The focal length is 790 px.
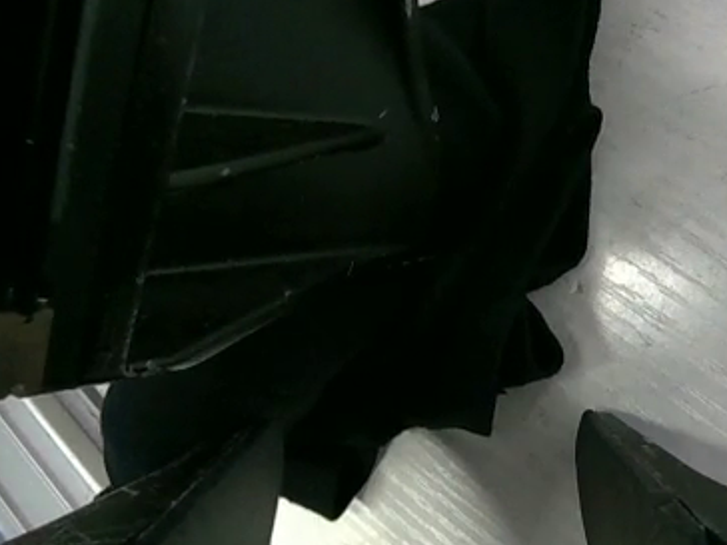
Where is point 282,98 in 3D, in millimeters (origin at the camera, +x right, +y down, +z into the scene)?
(-10, -21, 99)

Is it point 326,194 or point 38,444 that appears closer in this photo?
point 326,194

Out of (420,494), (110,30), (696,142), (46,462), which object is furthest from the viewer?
(46,462)

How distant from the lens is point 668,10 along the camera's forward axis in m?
0.132

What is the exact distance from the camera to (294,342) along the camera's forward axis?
0.144m

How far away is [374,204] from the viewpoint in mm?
124

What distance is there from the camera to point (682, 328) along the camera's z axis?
5.30 inches

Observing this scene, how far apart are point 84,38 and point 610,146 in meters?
0.102

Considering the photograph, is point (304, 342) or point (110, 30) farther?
point (304, 342)

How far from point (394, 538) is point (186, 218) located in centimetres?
11.1

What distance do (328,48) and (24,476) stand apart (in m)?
0.241

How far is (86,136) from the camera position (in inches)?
2.63

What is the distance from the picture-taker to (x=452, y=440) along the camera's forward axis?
0.550 ft

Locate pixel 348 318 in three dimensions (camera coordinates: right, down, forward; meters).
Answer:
(-0.003, 0.009, 0.147)

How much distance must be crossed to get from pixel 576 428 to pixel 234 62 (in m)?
0.096

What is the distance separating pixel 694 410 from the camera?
134mm

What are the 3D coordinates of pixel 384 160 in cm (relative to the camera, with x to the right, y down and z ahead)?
(0.3, -1.7, 12.1)

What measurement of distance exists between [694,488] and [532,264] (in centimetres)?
5.7

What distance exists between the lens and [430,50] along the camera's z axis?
0.148 metres

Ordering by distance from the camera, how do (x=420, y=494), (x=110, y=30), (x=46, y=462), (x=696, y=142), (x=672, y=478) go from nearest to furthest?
1. (x=110, y=30)
2. (x=672, y=478)
3. (x=696, y=142)
4. (x=420, y=494)
5. (x=46, y=462)

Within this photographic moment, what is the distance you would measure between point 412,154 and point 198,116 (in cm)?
4.6

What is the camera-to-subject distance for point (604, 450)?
0.121 meters

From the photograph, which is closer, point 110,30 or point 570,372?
point 110,30
